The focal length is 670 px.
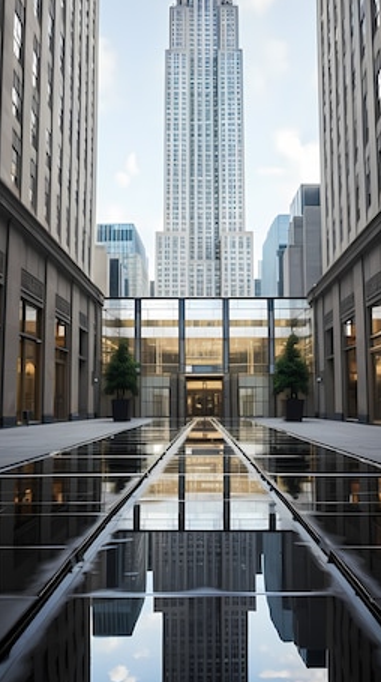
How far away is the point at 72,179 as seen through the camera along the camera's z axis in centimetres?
4662

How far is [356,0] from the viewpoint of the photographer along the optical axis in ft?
128

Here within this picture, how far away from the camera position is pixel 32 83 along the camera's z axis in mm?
35068

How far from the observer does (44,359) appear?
37.8m

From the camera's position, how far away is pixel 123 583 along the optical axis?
4.29 meters

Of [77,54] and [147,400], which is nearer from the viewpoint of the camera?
[77,54]

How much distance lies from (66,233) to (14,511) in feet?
128

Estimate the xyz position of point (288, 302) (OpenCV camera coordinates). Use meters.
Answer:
(9.05, -3.54, 61.10)

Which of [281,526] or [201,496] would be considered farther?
[201,496]

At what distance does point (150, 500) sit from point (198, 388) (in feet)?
178

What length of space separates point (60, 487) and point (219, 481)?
2.26 m

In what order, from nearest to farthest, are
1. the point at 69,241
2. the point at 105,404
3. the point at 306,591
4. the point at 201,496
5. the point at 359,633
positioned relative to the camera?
the point at 359,633, the point at 306,591, the point at 201,496, the point at 69,241, the point at 105,404

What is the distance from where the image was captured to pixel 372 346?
36183mm

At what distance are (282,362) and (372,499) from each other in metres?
37.9

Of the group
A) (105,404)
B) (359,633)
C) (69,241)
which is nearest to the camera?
(359,633)

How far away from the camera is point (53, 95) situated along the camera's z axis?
4037cm

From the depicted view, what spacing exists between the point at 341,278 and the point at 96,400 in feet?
77.8

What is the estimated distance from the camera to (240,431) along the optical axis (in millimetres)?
28389

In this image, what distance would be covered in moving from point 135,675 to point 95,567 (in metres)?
1.79

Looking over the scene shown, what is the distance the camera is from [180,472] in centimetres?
1111

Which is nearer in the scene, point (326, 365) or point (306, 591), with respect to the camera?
point (306, 591)

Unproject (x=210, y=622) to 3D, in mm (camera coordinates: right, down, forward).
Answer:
(107, 1460, 3569)

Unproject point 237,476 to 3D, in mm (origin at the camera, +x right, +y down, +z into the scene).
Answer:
(730, 2084, 10414)
